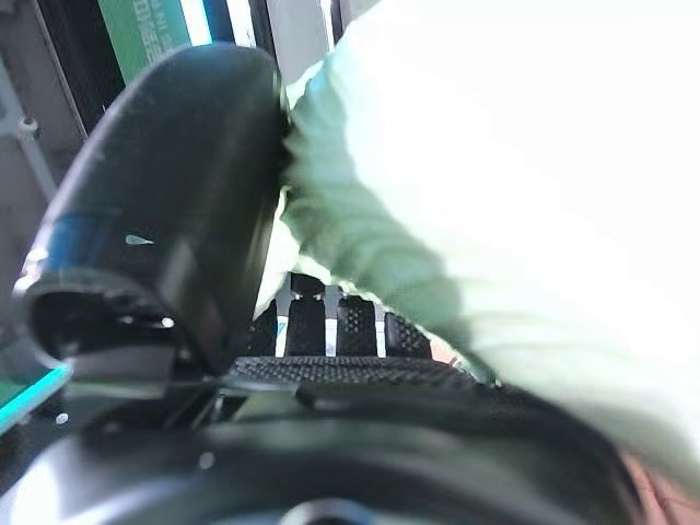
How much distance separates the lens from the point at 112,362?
5.3 centimetres

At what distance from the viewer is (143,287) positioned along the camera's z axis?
0.047 metres

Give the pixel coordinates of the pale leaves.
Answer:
(492, 197)

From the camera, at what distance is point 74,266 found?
4.7cm
